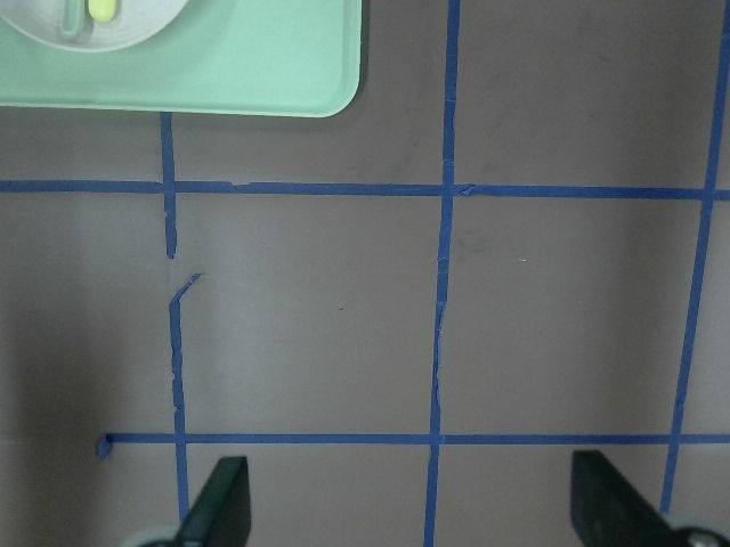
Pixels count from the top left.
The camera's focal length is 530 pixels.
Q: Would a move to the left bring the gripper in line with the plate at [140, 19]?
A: yep
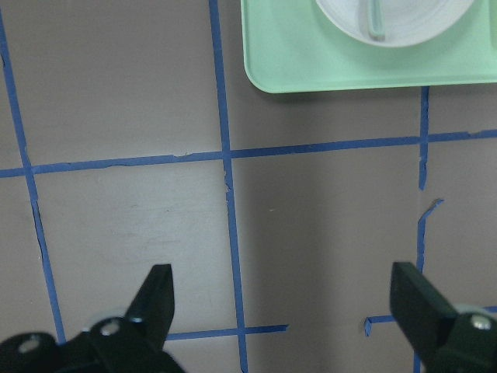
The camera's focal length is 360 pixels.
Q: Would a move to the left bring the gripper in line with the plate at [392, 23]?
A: nope
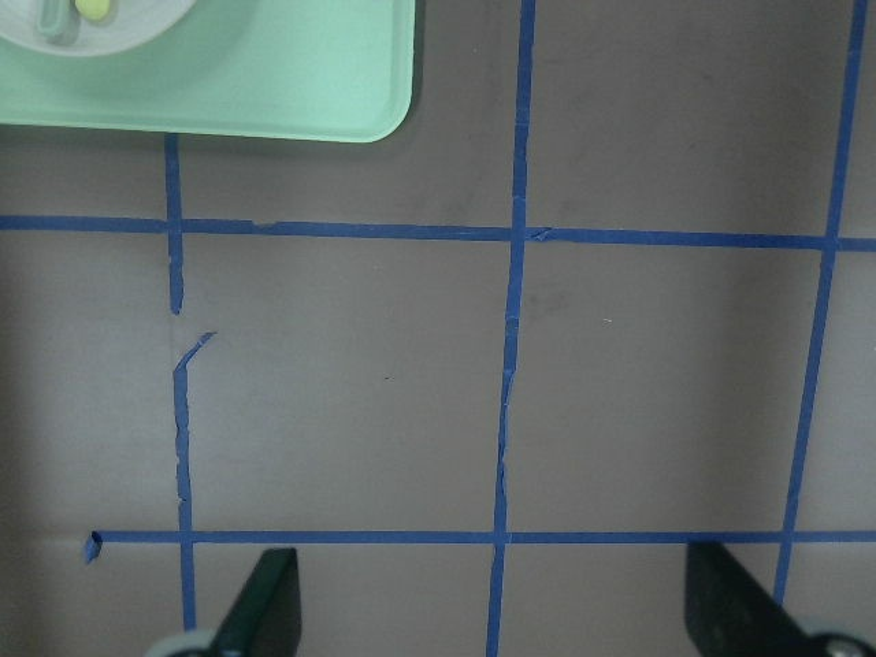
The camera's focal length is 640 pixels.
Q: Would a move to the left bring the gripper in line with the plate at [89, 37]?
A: yep
